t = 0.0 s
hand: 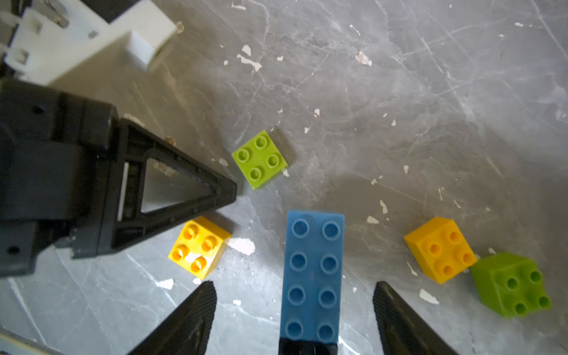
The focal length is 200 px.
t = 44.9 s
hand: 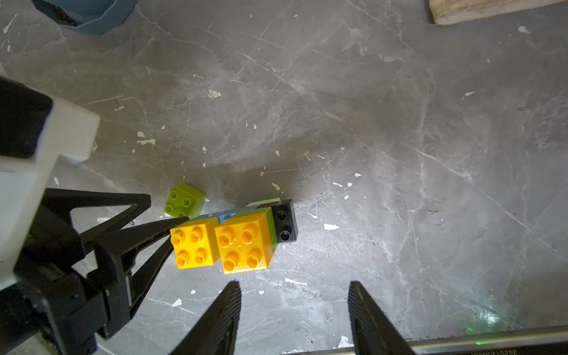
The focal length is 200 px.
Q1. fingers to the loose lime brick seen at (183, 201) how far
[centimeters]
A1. roughly 17.2 centimetres

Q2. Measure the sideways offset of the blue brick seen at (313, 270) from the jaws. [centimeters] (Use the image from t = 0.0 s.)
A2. It's 1.0 centimetres to the right.

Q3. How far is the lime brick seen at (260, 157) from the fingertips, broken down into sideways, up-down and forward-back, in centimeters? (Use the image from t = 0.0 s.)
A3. It's 2.5 centimetres to the left, 3.3 centimetres up and 8.0 centimetres forward.

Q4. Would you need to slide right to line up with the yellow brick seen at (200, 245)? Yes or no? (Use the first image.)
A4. No.

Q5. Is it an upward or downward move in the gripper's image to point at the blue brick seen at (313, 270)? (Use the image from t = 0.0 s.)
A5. It has to go up to point at the blue brick seen at (313, 270).

